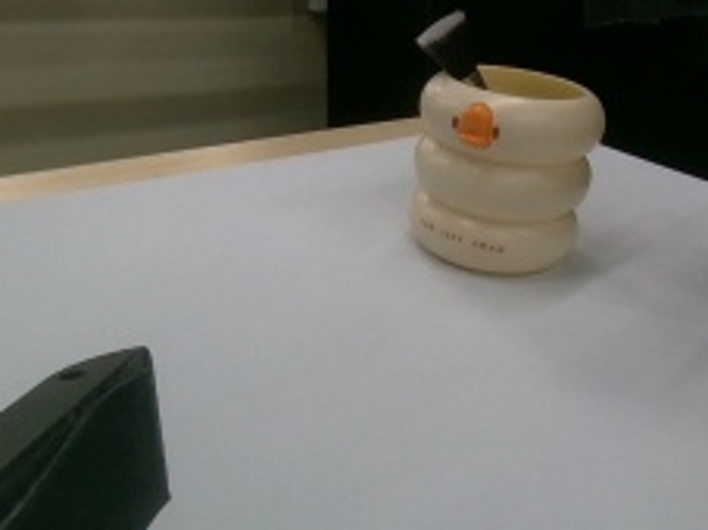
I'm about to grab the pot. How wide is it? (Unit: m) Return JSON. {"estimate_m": 0.097}
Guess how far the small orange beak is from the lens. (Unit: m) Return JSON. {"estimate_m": 0.340}
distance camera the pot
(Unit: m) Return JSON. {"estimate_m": 0.351}
